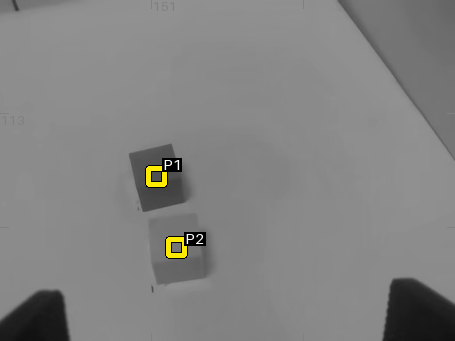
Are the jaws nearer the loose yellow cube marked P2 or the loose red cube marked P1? the loose yellow cube
